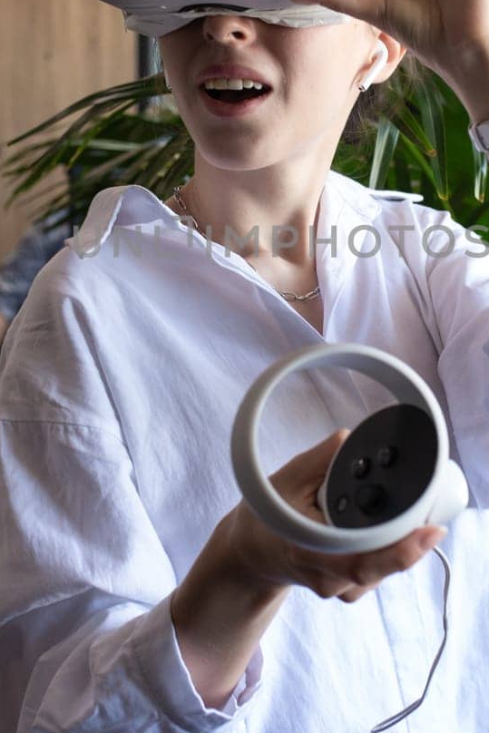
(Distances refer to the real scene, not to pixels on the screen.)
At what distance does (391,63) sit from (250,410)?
1.63ft

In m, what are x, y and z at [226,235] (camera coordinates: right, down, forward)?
(-0.01, -0.10, 0.95)

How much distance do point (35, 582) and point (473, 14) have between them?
450mm

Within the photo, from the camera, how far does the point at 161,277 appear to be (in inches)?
35.5

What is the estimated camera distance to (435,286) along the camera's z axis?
3.27 ft

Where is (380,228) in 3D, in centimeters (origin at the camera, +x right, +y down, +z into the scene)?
(11, -12, 104)

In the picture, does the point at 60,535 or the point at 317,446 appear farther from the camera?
the point at 60,535

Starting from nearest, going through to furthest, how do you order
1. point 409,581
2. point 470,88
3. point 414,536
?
point 414,536
point 470,88
point 409,581

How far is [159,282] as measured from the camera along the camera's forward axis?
90 centimetres

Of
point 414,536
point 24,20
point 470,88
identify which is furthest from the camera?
point 24,20

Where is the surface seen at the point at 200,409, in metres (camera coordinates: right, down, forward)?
(-0.03, 0.03, 0.85)

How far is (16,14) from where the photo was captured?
8194 mm

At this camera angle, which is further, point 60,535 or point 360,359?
point 60,535

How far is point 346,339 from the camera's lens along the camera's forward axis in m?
0.95

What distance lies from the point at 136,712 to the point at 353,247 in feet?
1.39

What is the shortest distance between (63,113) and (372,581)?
3.94ft

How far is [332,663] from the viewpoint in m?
0.88

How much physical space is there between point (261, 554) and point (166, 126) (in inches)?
52.2

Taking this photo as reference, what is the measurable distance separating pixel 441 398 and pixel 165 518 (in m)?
0.25

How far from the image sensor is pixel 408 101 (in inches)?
63.0

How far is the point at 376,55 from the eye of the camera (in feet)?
3.18

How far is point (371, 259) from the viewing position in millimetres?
999

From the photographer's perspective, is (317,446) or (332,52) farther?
(332,52)
